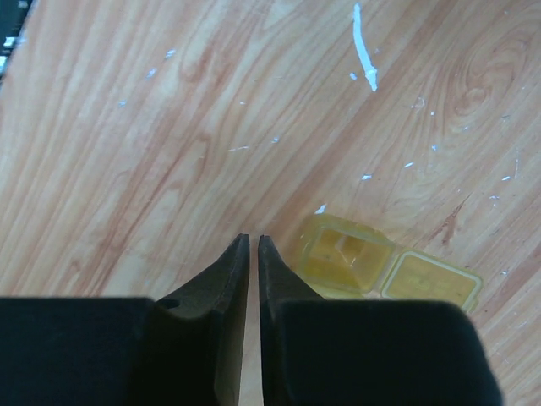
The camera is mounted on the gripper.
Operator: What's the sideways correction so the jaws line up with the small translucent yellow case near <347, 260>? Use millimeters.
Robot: 47 mm to the right, roughly.
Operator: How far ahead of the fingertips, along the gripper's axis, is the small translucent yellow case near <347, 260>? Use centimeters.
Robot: The small translucent yellow case near <347, 260>: 0.5 cm.
